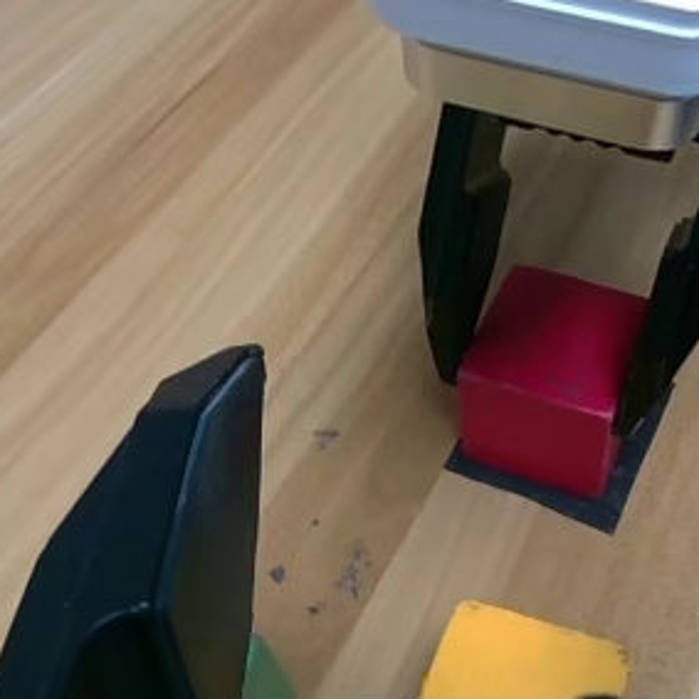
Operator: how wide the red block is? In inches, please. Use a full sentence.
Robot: Measured across, the red block comes to 1.6 in.
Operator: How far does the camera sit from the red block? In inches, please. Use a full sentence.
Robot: The camera sees the red block at a depth of 10.0 in.
